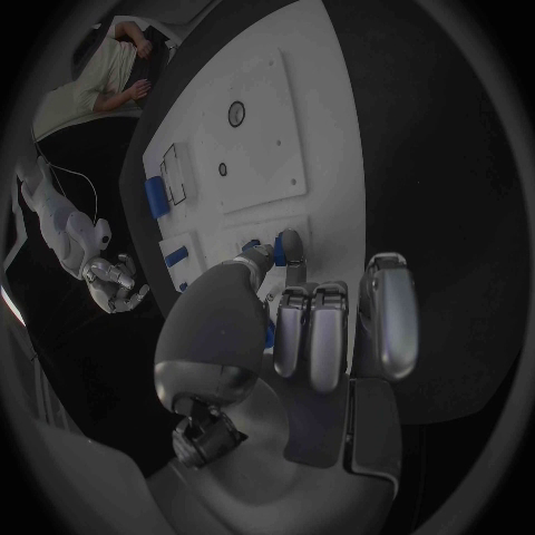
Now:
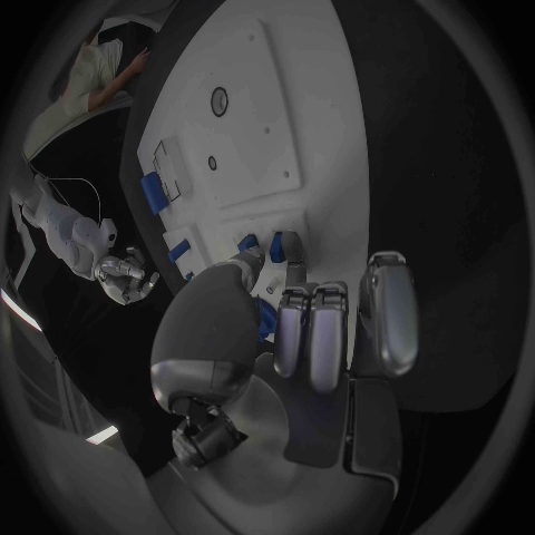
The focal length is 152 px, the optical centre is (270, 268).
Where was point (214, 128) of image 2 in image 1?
[229, 137]
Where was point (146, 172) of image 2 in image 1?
[150, 176]
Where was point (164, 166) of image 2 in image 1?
[172, 169]
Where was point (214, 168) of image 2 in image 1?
[224, 174]
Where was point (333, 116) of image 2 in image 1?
[336, 134]
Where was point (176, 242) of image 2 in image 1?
[173, 249]
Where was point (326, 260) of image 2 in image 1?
[326, 264]
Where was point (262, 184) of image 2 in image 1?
[270, 190]
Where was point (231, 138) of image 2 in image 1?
[244, 147]
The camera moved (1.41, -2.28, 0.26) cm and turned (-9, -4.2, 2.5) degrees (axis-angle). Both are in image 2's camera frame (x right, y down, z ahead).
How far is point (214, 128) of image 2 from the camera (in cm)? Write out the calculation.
In image 1: (229, 137)
Lens distortion: too large to triangulate
Depth ≈ 12.1 cm
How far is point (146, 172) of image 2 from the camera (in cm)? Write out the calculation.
In image 1: (150, 176)
Lens distortion: too large to triangulate
Depth ≈ 25.3 cm
